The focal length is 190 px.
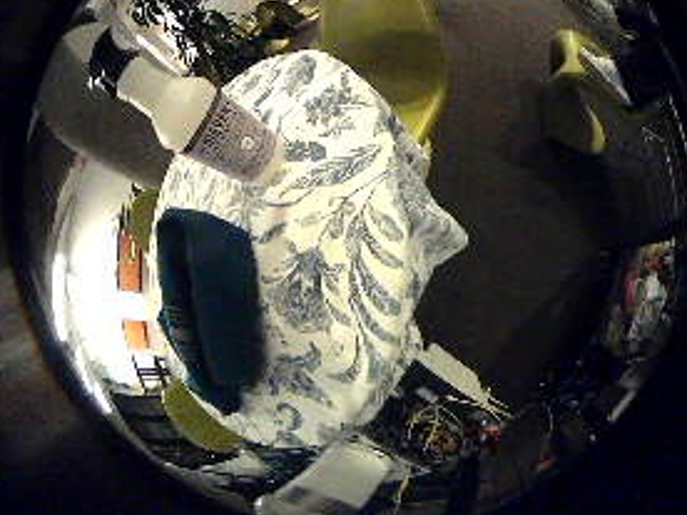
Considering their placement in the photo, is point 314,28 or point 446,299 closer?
point 446,299

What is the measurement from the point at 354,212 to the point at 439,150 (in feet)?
3.273

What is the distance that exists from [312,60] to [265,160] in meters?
0.230

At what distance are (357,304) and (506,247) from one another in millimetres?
914

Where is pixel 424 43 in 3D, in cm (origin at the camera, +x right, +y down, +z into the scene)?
(21.1, -54.5, 24.5)

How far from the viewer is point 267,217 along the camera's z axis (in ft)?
0.740

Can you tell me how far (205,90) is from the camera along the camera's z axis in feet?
0.342

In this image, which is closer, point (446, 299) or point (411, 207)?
point (411, 207)

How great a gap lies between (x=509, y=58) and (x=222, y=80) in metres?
2.413

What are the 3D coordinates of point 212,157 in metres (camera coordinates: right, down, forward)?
(-0.140, -0.090, 0.154)

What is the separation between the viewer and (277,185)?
0.721 ft

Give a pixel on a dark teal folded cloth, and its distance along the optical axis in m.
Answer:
(207, 304), 0.175 m

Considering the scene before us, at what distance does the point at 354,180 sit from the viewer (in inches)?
6.73

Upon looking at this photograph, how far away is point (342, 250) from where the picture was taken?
0.177m

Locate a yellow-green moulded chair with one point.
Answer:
(392,36)

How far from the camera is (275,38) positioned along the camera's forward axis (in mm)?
1573

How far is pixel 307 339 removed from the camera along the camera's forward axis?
0.196 metres

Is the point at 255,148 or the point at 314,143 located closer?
the point at 255,148

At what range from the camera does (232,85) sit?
1.170 feet
